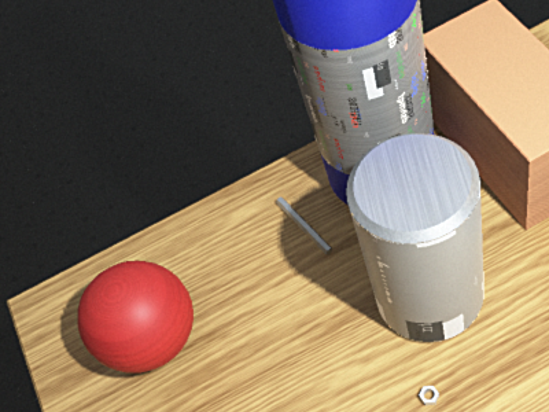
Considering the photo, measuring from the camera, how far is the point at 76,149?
4.933 ft

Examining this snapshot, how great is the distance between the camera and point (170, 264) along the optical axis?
21.34 inches

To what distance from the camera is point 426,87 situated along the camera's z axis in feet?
1.521

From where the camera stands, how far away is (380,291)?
434 mm

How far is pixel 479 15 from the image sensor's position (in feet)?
1.647

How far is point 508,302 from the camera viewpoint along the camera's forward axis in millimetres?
467

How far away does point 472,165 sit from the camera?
0.384 meters

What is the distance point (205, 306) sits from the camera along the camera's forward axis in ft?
1.696

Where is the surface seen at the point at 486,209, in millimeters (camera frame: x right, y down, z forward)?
(138, 2, 507)

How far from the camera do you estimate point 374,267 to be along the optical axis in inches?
16.23
